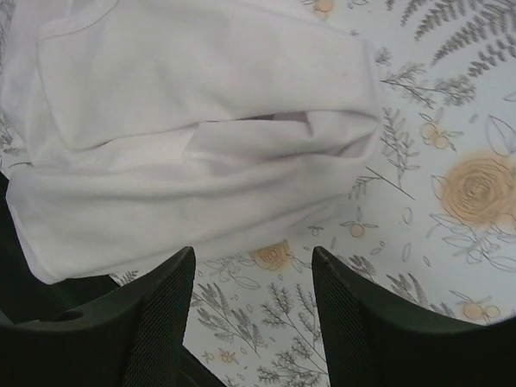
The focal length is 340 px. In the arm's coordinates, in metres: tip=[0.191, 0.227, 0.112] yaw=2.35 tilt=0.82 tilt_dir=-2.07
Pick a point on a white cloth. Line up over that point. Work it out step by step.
White cloth: at (129, 97)
Going straight down, the gripper lands at: (294, 225)
Error right in the image: about -0.108 m
Error up in the image: about 0.088 m
Image right, in the arm's axes = (cos(yaw), sin(yaw)) = (cos(2.35), sin(2.35)) = (-0.703, 0.711)
Image up, in the arm's axes = (-sin(yaw), cos(yaw)) = (-0.711, -0.703)
Move = error right * image right + error up * image up = -0.108 * (-0.703, 0.711) + 0.088 * (-0.711, -0.703) = (0.013, -0.139) m
Target = tip + move = (0.191, 0.227) + (0.013, -0.139) = (0.204, 0.088) m
Length of the move = sqrt(0.013^2 + (-0.139)^2) = 0.140 m
Lined up before moving (within 0.02 m)? 0.140 >= 0.02, so no
